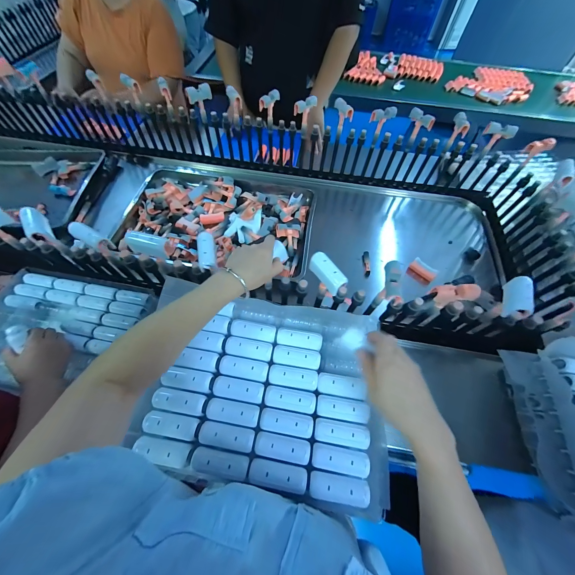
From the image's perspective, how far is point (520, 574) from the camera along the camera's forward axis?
16.20 inches

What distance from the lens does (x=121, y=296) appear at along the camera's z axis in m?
0.598

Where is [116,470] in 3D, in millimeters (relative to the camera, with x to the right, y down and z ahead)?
(-148, 158, 217)

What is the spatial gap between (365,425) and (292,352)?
0.146 m

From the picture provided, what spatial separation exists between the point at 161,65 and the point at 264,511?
1.482m

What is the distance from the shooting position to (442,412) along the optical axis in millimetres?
742

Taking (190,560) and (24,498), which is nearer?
(24,498)

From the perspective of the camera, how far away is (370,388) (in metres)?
0.308

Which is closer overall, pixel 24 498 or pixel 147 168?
pixel 24 498

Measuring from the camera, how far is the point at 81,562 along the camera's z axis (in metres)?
0.165

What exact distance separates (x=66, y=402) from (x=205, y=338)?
0.597 ft

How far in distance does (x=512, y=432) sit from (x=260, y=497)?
613 millimetres

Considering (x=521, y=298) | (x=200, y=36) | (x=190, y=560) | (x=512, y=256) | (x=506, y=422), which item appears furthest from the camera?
(x=200, y=36)

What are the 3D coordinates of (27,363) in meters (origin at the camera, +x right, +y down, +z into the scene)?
(-0.485, 0.142, 0.466)

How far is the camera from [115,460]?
0.221 m

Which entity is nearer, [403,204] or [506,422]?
[506,422]

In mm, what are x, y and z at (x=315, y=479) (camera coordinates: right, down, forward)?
(36, 251, 329)

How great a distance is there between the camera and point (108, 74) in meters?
1.019

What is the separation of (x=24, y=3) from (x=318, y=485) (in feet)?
7.821

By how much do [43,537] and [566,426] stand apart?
725mm

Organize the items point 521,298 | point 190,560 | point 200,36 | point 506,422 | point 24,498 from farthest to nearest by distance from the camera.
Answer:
point 200,36 → point 506,422 → point 521,298 → point 190,560 → point 24,498

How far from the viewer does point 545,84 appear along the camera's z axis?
171.6cm

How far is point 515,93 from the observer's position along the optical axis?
143.1 cm
